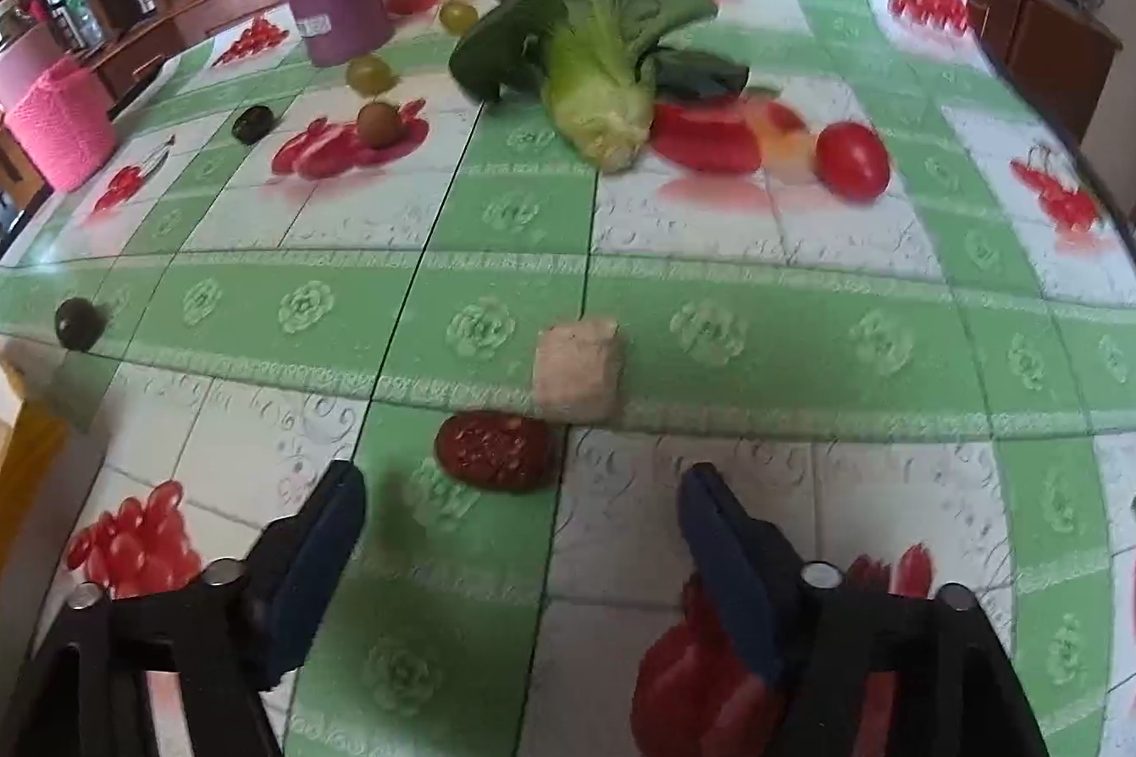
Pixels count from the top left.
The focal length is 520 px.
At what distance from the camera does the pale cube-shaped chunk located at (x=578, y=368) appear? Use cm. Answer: approximately 12.1cm
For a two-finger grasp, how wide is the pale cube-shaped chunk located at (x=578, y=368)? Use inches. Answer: approximately 0.9in
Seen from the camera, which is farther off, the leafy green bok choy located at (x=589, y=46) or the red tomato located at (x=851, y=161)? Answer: the leafy green bok choy
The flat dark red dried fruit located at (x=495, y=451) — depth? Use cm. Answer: approximately 11.7cm
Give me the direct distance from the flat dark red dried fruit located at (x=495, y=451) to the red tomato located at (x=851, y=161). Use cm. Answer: approximately 15.9cm
